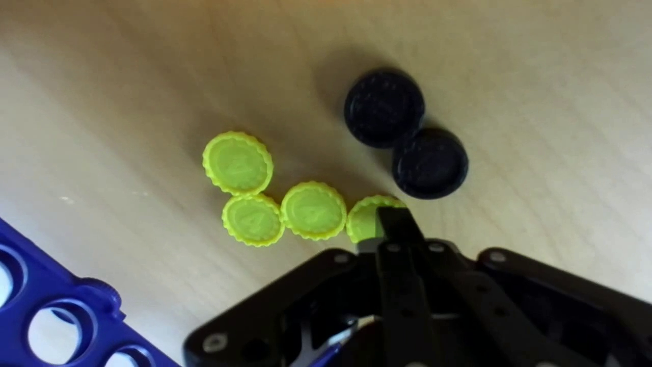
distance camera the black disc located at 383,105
Approx. 0.144 m.
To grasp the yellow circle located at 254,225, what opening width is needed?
Approx. 0.030 m.
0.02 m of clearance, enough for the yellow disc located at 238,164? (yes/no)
No.
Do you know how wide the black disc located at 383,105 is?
Approx. 0.030 m.
